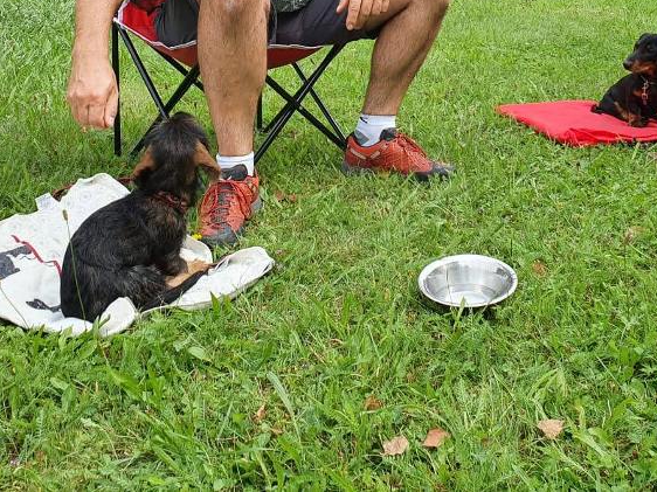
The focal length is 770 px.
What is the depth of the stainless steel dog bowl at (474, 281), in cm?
217.8
